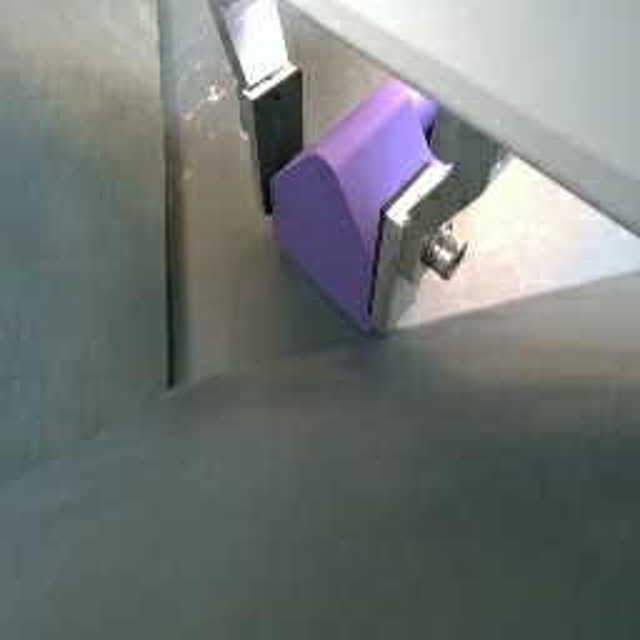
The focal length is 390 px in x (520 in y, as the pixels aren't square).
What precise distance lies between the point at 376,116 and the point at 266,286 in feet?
0.212

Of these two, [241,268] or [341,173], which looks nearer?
[341,173]

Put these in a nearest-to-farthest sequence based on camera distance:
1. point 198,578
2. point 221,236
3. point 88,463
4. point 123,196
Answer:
point 198,578
point 88,463
point 123,196
point 221,236

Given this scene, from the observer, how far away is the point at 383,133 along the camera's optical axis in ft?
0.443

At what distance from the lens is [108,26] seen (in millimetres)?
186

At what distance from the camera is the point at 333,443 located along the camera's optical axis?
74 mm

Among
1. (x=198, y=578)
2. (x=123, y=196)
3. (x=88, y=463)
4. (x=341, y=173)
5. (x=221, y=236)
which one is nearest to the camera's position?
(x=198, y=578)

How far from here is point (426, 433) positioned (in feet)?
0.233

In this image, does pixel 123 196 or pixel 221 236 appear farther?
pixel 221 236

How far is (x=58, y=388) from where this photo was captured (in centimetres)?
10.6

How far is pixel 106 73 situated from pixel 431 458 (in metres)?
0.183

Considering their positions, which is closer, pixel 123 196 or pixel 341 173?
pixel 341 173

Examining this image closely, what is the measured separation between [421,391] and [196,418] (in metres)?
0.057

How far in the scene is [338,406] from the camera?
0.299ft

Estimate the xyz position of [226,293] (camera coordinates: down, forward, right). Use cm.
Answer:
(-0.8, 15.9, -3.5)

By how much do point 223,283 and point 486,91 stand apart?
11.7cm

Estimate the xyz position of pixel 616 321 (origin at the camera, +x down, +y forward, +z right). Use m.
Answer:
(0.000, 0.107, 0.084)

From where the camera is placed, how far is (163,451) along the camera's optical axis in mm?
87

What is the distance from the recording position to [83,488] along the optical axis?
7.8 centimetres

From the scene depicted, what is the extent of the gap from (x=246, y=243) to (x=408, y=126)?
0.247ft

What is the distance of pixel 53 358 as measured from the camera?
10.8cm

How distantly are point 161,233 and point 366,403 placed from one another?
0.354ft

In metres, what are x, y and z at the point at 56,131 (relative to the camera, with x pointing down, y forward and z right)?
(-0.051, 0.139, -0.092)
